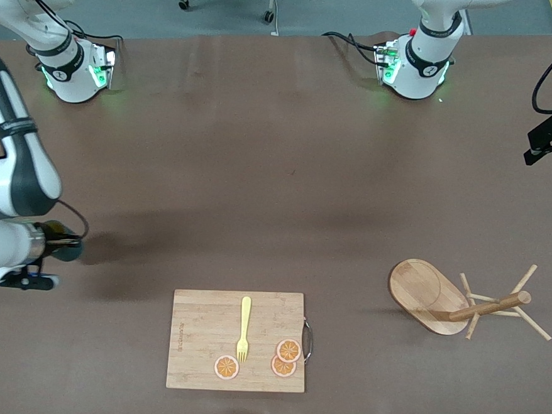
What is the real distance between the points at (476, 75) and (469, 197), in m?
0.44
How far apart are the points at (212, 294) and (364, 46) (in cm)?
90.5
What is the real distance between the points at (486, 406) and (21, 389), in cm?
110.7
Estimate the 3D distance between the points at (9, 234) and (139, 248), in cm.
46.4
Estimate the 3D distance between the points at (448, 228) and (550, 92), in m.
0.60
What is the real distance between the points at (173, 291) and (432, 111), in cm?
93.2
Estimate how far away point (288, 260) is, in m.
1.10
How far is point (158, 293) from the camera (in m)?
1.08
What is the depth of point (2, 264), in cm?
68.0
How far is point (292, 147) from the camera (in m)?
1.23
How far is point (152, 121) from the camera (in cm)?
126.5
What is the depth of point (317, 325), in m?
1.04
